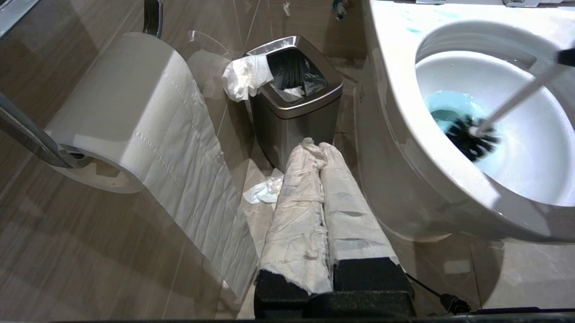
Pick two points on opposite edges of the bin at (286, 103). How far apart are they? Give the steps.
True size: about 22.6 cm
Edge pixels: (252, 110), (341, 94)
Size in the image = sqrt((341 - 252)^2 + (110 - 94)^2) = 90 px
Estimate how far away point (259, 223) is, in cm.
82.5
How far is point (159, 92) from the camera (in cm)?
22.2
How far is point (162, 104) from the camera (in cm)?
22.5
